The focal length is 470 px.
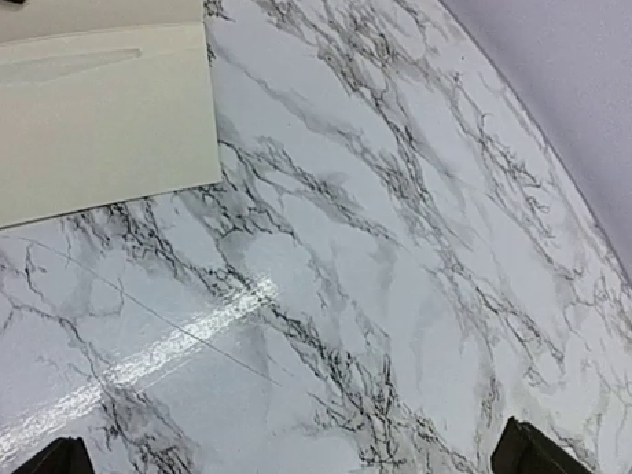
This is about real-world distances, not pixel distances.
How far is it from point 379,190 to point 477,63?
0.784 ft

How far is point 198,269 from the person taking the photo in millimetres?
290

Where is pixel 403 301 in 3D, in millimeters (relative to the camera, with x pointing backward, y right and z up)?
(-344, 64, -47)

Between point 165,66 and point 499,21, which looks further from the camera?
point 499,21

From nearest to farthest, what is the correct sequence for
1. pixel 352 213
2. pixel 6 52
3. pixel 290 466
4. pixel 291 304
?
pixel 6 52, pixel 290 466, pixel 291 304, pixel 352 213

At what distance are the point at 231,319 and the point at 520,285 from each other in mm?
261

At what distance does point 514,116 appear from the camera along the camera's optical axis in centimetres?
48.5

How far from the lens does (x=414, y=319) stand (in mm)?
342

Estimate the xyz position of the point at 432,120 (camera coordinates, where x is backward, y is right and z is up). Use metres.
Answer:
(-0.422, 0.108, 0.107)

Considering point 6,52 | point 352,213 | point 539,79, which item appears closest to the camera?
point 6,52

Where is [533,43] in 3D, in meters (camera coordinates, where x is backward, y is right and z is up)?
(-0.476, 0.253, 0.219)

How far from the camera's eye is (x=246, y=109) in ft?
1.129

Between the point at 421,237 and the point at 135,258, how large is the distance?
0.709ft

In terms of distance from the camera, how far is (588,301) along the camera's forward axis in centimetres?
43.8

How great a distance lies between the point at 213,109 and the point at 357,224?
0.446ft

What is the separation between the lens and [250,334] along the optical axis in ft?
0.951

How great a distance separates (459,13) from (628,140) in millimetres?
249

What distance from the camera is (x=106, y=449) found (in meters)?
0.231

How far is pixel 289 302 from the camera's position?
1.007 feet

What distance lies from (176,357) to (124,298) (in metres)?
0.047

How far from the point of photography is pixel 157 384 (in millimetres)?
256

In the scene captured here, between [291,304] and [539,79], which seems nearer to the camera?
[291,304]

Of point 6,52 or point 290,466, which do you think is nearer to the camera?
point 6,52
